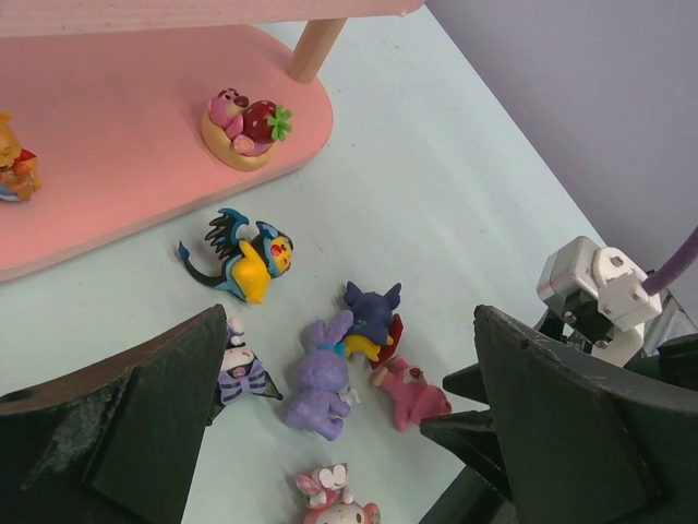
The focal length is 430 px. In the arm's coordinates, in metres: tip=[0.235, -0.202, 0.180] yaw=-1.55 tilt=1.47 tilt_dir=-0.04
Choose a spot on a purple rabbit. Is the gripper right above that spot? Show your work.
Purple rabbit: at (319, 409)
Spot straight below the gripper: (222, 418)
Offset right in the image ≈ 0.052 m
Offset up in the image ≈ 0.004 m
Image right, in the arm's axes = (cos(yaw), sin(yaw)) = (cos(-1.55), sin(-1.55)) = (0.021, -1.000)
Image up, in the arm's axes = (-sin(yaw), cos(yaw)) = (1.000, 0.021)
Move = offset right · image right + offset up · image up = 0.052 · (0.021, -1.000) + 0.004 · (1.000, 0.021) = (0.005, -0.052) m
New position = tip + move = (0.235, -0.202) + (0.005, -0.052) = (0.240, -0.254) m
Length of the move = √(0.005² + (-0.052)²) = 0.052 m
Lined up (within 0.02 m)? 0.052 ≥ 0.02, so no
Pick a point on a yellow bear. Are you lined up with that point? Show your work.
Yellow bear: at (20, 180)
Spot straight below the gripper: (222, 418)
Offset right in the image ≈ -0.143 m
Offset up in the image ≈ 0.102 m
Image right, in the arm's axes = (cos(yaw), sin(yaw)) = (cos(-1.55), sin(-1.55)) = (0.021, -1.000)
Image up, in the arm's axes = (-sin(yaw), cos(yaw)) = (1.000, 0.021)
Move = offset right · image right + offset up · image up = -0.143 · (0.021, -1.000) + 0.102 · (1.000, 0.021) = (0.099, 0.145) m
New position = tip + move = (0.235, -0.202) + (0.099, 0.145) = (0.334, -0.057) m
Length of the move = √(0.099² + 0.145²) = 0.176 m
Lined up (within 0.02 m)? 0.176 ≥ 0.02, so no
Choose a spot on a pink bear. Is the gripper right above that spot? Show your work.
Pink bear: at (418, 399)
Spot straight below the gripper: (222, 418)
Offset right in the image ≈ 0.142 m
Offset up in the image ≈ 0.024 m
Image right, in the arm's axes = (cos(yaw), sin(yaw)) = (cos(-1.55), sin(-1.55)) = (0.021, -1.000)
Image up, in the arm's axes = (-sin(yaw), cos(yaw)) = (1.000, 0.021)
Move = offset right · image right + offset up · image up = 0.142 · (0.021, -1.000) + 0.024 · (1.000, 0.021) = (0.027, -0.141) m
New position = tip + move = (0.235, -0.202) + (0.027, -0.141) = (0.262, -0.343) m
Length of the move = √(0.027² + (-0.141)²) = 0.144 m
Lined up (within 0.02 m)? 0.144 ≥ 0.02, so no
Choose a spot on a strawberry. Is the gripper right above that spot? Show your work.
Strawberry: at (265, 119)
Spot straight below the gripper: (222, 418)
Offset right in the image ≈ -0.020 m (measured parallel to the ground, though from here the point appears right of the landing spot)
Offset up in the image ≈ 0.190 m
Image right, in the arm's axes = (cos(yaw), sin(yaw)) = (cos(-1.55), sin(-1.55)) = (0.021, -1.000)
Image up, in the arm's axes = (-sin(yaw), cos(yaw)) = (1.000, 0.021)
Move = offset right · image right + offset up · image up = -0.020 · (0.021, -1.000) + 0.190 · (1.000, 0.021) = (0.190, 0.024) m
New position = tip + move = (0.235, -0.202) + (0.190, 0.024) = (0.425, -0.178) m
Length of the move = √(0.190² + 0.024²) = 0.192 m
Lined up (within 0.02 m)? 0.192 ≥ 0.02, so no
